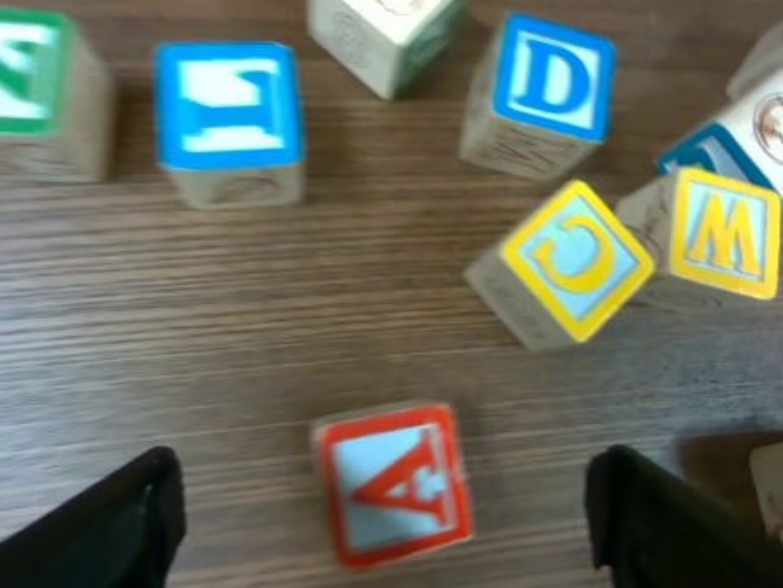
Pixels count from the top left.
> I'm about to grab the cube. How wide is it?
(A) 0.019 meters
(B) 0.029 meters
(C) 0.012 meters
(B)
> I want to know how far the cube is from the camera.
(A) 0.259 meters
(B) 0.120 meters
(B)
